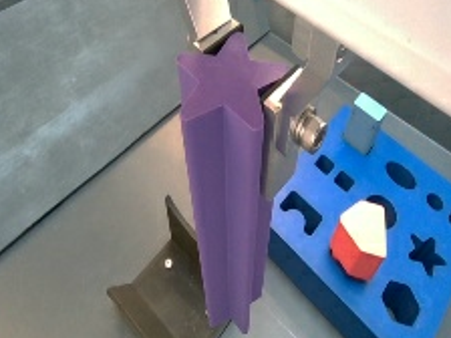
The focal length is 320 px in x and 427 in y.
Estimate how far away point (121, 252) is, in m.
0.428
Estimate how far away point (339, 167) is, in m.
0.447
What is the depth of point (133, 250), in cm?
43.0
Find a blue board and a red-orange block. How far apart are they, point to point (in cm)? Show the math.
Blue board: pixel (399, 294), depth: about 38.1 cm
Red-orange block: pixel (359, 242), depth: about 33.1 cm
Gap in the image plane: about 8.7 cm
Depth gap = 38.1 - 33.1 = 5.0 cm
Straight-line distance = sqrt(gap in the image plane^2 + depth gap^2) = sqrt(8.7^2 + 5.0^2) = 10.0 cm
